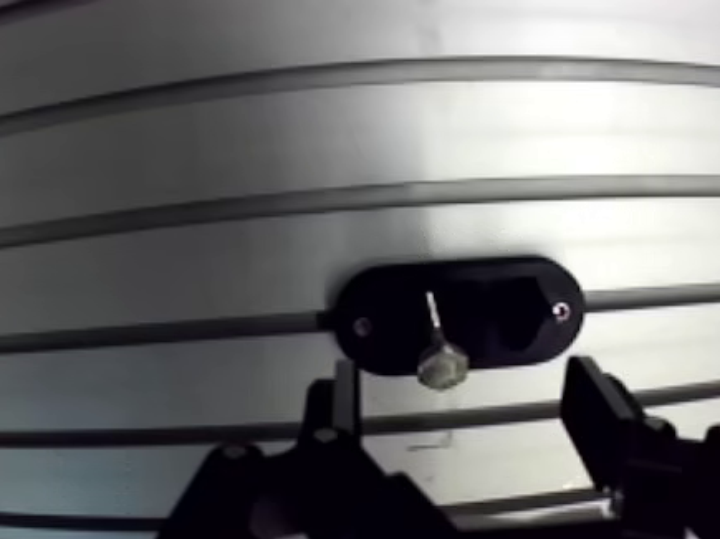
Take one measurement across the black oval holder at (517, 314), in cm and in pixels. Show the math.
True size ≈ 10.7 cm
Edge pixels: (327, 325), (584, 307)
Size in pixels = √((584 − 327)² + (325 − 307)²) = 258 px
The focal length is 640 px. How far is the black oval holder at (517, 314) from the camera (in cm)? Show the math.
Depth = focal length × true size / size in pixels = 640 × 10.7 / 258 = 26.5 cm
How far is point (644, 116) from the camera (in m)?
0.24
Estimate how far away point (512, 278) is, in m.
0.25
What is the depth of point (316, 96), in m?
0.24
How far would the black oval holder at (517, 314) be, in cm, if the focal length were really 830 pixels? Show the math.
Depth = focal length × true size / size in pixels = 830 × 10.7 / 258 = 34.4 cm
